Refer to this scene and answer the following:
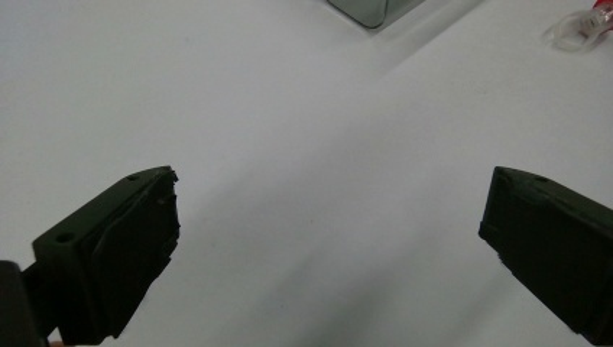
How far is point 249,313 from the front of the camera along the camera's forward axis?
134mm

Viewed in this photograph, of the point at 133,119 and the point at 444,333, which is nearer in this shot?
the point at 444,333

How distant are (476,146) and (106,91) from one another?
21.8cm

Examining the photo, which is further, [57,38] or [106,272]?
[57,38]

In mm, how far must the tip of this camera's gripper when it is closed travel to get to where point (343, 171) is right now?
48

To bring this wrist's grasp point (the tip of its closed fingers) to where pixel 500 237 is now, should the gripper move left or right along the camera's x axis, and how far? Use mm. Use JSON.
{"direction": "right", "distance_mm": 43}

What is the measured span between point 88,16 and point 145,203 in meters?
0.23

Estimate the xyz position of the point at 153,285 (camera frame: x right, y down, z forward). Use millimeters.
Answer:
(-69, 51, 142)

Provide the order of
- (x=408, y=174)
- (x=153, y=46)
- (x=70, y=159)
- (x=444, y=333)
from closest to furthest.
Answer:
(x=444, y=333) → (x=408, y=174) → (x=70, y=159) → (x=153, y=46)

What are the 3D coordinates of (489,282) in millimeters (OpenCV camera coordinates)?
(77, 46, 131)

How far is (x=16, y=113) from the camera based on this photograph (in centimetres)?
19.3

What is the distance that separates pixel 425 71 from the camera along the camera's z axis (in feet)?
0.59

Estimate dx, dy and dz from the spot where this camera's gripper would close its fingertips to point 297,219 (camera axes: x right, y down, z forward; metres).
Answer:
(-0.014, 0.020, 0.038)

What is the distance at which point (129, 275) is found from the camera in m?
0.07

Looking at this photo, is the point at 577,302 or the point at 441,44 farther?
the point at 441,44

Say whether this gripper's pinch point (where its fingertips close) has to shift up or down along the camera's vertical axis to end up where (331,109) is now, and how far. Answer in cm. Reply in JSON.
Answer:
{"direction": "up", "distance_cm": 3.8}

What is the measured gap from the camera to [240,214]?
0.15 m

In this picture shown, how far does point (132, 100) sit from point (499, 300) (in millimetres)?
219

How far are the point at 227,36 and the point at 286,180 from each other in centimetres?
11.4

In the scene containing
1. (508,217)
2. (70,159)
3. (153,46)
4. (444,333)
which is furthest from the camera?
(153,46)

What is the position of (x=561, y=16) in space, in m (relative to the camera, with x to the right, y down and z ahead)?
(0.156, -0.096, 0.190)

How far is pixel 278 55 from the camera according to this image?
0.20m

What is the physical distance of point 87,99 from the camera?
0.19 meters

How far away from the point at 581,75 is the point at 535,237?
0.15 meters

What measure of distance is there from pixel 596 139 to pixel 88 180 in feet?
0.86

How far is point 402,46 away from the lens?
191 millimetres

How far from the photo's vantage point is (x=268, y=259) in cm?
14.3
